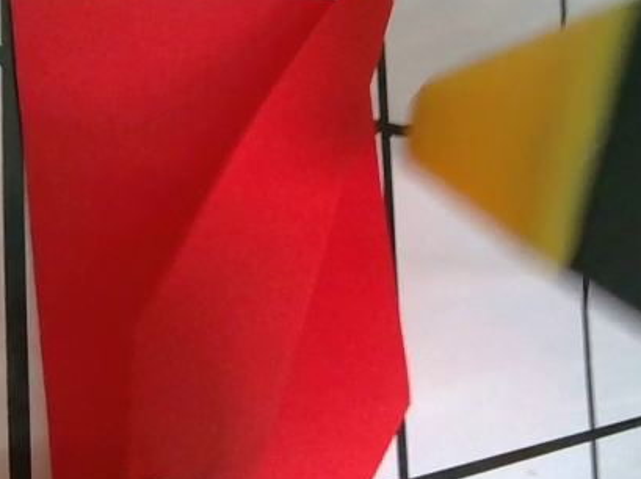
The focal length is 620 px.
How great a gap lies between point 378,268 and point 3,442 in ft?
0.330

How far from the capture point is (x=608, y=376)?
0.242 m

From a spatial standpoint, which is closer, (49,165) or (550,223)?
(550,223)

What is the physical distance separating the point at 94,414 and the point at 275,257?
0.171 ft

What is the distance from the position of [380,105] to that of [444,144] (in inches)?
3.03

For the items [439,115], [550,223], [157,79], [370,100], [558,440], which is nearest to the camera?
[550,223]

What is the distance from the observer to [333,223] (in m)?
0.161

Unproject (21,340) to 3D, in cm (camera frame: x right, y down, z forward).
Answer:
(-5.6, 1.9, 11.0)

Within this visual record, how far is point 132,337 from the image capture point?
123mm

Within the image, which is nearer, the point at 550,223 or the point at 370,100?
the point at 550,223

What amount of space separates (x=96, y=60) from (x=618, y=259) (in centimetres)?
10.3

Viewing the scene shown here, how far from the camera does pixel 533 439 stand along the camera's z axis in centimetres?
20.7

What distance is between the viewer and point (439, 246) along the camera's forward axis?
0.620 ft

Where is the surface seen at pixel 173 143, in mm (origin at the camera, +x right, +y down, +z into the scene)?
(-32, -21, 135)

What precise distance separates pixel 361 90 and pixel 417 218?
0.041 meters

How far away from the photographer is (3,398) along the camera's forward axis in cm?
10.7

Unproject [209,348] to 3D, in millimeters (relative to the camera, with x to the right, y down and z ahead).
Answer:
(-24, 23, 130)

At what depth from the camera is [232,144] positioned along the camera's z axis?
14.5cm

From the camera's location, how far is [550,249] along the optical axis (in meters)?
0.087

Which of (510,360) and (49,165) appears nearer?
(49,165)

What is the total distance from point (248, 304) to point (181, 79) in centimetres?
5.2

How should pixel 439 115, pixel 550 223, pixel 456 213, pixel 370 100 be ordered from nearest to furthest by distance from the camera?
pixel 550 223 < pixel 439 115 < pixel 370 100 < pixel 456 213

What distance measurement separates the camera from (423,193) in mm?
187
